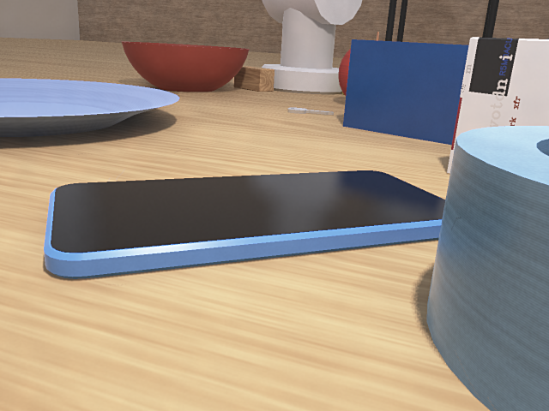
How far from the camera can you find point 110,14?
368.5cm

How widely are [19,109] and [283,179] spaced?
289mm

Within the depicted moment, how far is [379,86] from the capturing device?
41.5 cm

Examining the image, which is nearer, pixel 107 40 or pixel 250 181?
pixel 250 181

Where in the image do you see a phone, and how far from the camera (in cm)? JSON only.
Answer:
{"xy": [229, 220], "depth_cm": 17.3}

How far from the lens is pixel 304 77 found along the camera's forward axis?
712 millimetres

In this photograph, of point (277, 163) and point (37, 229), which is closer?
point (37, 229)

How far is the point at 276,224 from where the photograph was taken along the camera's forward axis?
6.77 inches

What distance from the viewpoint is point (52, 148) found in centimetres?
29.8

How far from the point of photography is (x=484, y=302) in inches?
3.94

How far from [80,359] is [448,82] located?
348 millimetres

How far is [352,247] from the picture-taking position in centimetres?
17.4

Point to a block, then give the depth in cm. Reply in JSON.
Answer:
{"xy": [255, 79], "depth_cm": 71.1}

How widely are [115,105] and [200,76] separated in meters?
0.202

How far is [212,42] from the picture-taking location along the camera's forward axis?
3465 millimetres

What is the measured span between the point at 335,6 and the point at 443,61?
14.61 inches

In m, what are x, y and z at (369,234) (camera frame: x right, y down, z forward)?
(0.034, 0.010, 0.175)

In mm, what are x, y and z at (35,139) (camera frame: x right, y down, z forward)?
(-154, -42, 318)
